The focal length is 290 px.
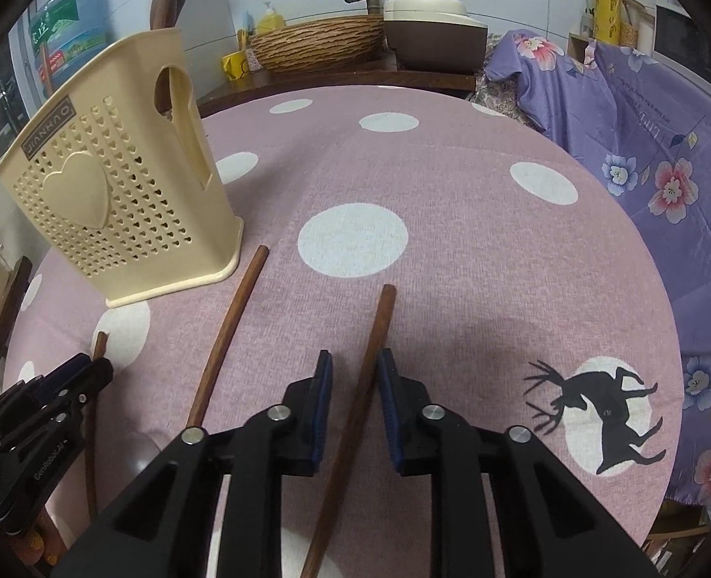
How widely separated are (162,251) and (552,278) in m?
0.240

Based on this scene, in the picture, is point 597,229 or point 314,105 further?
point 314,105

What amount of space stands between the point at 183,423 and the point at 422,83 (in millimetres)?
689

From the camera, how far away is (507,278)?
151 millimetres

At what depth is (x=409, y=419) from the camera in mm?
79

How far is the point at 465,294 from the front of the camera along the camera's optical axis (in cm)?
14.8

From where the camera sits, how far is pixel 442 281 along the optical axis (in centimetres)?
15.5

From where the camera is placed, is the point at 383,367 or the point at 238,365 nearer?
the point at 383,367

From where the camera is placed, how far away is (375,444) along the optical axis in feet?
0.357

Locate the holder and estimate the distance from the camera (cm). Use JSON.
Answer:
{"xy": [121, 218], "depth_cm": 11.7}

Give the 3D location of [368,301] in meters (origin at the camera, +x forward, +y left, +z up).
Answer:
(0.152, -0.007, -0.007)

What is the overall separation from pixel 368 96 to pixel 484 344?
40.4 cm

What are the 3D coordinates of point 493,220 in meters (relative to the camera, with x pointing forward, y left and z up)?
(0.180, -0.096, 0.047)

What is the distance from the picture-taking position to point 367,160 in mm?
240

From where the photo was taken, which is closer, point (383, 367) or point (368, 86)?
point (383, 367)

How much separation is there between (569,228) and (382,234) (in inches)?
5.78

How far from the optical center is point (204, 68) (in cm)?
62.8

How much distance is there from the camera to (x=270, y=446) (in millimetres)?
64
